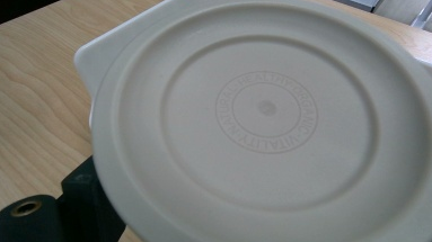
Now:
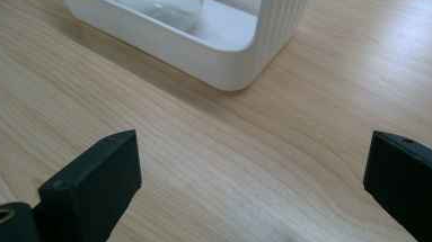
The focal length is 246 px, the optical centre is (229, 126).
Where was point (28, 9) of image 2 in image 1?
[64, 133]
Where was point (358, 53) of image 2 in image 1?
out of view
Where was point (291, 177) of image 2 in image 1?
out of view
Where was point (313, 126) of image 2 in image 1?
out of view
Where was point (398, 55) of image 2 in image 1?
out of view
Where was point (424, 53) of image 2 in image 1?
out of view
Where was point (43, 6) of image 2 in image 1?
[81, 127]
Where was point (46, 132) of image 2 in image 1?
out of view
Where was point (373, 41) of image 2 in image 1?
out of view
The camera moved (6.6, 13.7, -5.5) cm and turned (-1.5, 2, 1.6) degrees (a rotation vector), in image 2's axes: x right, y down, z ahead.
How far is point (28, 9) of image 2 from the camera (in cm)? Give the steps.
In image 1: (64, 133)
Lens distortion: small
Without the rotation = (64, 133) rotated by (1.5, -2, -1.6) degrees = (52, 131)
Shift in y = 131 − 9 = 122 px
Pixels from centre = 131 − 126 = 5 px
Depth = (focal length × move down − pixels from centre × move ahead) ÷ shift = (246 × 13.7 − 5 × (-5.5)) ÷ 122 = (3370.2 − (-27.5)) ÷ 122 = 3397.7 ÷ 122 = 27.8 cm
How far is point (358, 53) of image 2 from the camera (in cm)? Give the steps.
In image 1: out of view, so can't triangulate
Depth by eye ≈ 23.6 cm
